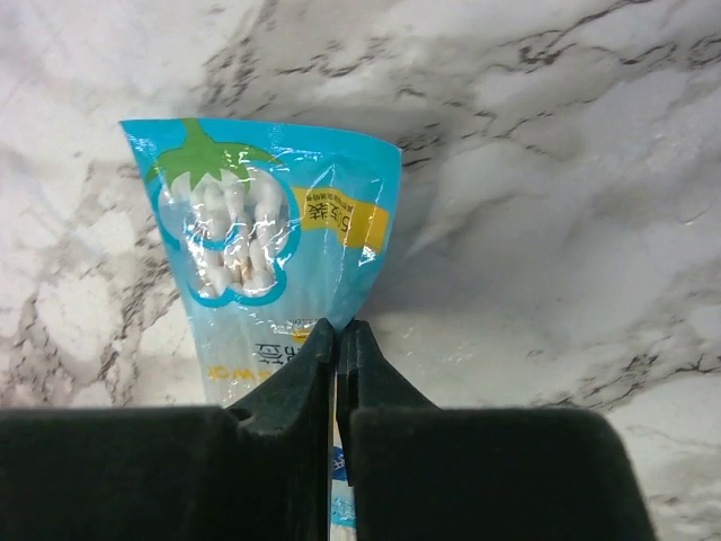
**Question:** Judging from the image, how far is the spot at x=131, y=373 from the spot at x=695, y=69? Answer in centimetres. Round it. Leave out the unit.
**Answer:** 25

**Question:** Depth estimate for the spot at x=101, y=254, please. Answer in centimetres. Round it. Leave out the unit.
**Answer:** 19

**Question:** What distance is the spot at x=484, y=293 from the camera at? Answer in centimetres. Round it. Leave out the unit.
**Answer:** 14

